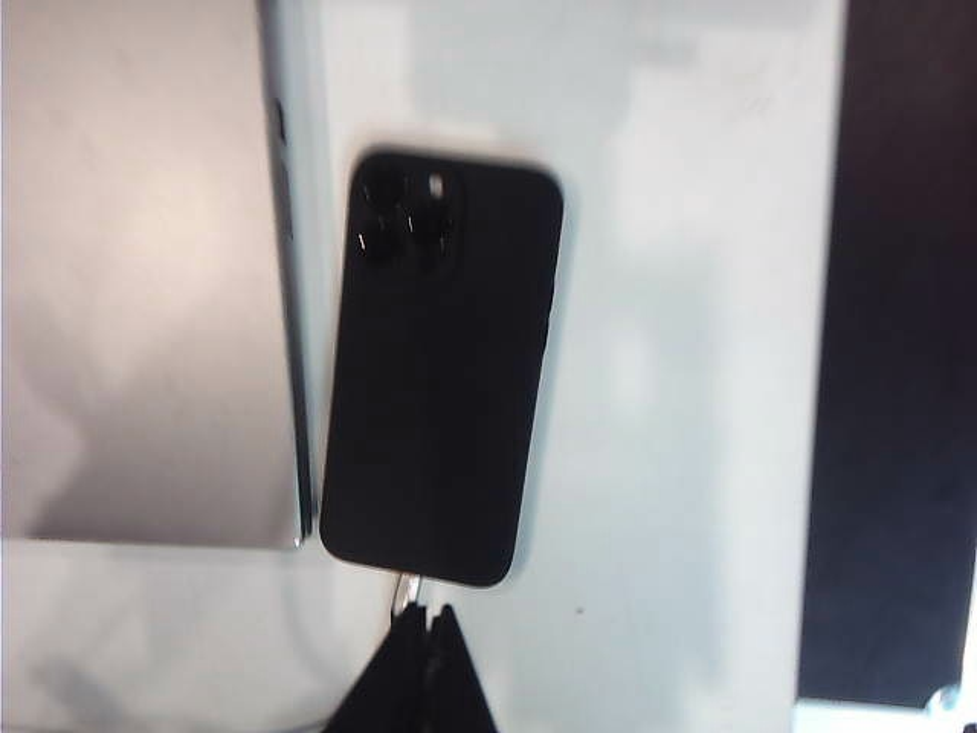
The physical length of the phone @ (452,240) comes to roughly 15.9 centimeters.
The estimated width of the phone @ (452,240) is 7.4 centimeters.
